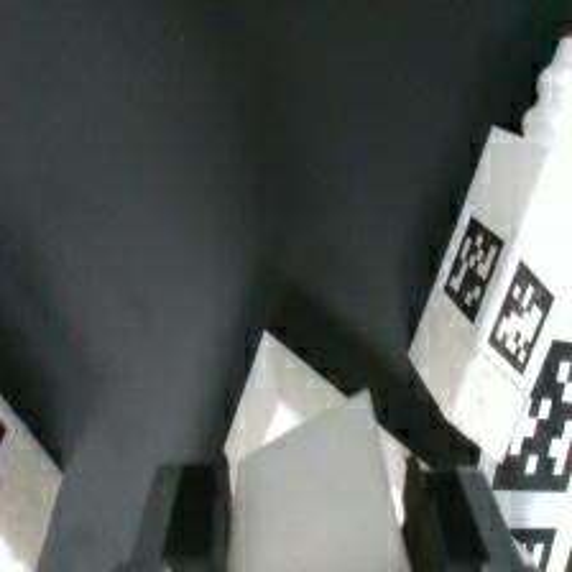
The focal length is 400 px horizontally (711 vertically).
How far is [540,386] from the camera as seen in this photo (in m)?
0.20

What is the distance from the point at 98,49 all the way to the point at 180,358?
0.07 m

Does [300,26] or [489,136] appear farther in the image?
[489,136]

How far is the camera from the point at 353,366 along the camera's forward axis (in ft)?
0.56

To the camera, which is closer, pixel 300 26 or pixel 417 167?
pixel 300 26

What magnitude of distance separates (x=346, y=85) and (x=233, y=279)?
0.06 metres

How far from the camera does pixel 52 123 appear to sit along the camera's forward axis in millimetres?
129

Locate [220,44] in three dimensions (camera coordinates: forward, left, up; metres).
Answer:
(0.136, 0.023, 0.045)

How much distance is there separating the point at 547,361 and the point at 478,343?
0.08 m

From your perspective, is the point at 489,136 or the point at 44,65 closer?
the point at 44,65

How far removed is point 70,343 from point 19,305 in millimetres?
17

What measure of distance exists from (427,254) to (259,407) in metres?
0.08

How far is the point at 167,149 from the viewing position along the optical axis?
13.8cm

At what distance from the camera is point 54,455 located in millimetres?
150

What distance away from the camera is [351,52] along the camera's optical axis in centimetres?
14.6

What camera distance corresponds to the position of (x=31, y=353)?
0.14 metres

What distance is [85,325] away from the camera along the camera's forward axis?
14.3 centimetres

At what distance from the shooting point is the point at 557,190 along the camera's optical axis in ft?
0.46

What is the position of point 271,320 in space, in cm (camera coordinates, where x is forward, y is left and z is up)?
(15.9, 0.7, -0.9)

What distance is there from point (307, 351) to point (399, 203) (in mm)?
50

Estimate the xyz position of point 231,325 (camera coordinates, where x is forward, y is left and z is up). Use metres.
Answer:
(0.156, 0.023, -0.010)
